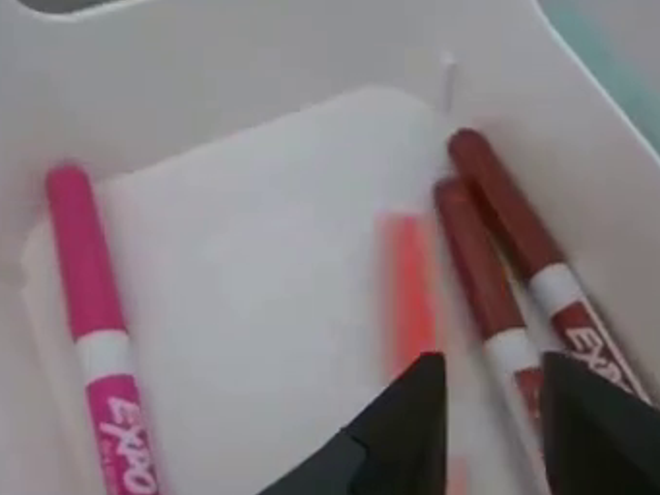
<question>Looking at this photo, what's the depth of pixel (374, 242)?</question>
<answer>161 mm</answer>
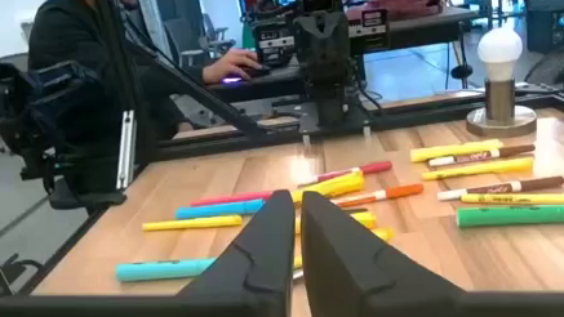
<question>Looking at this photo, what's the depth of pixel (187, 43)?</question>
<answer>4353 mm</answer>
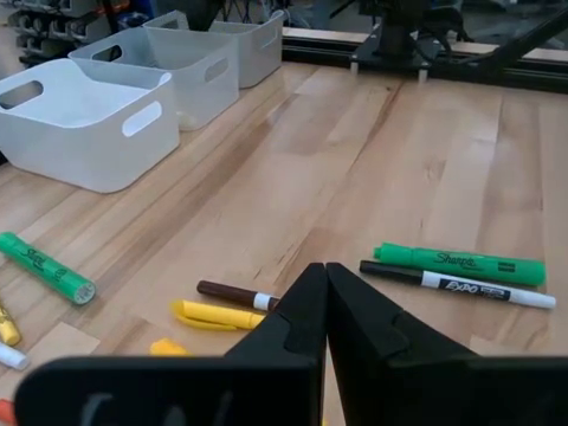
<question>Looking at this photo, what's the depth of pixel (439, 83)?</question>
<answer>557 mm</answer>
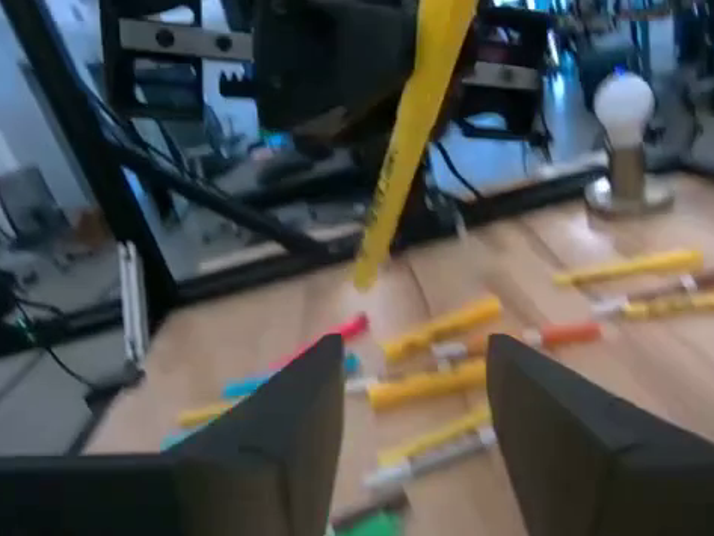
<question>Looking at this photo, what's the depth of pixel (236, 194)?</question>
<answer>1004 mm</answer>
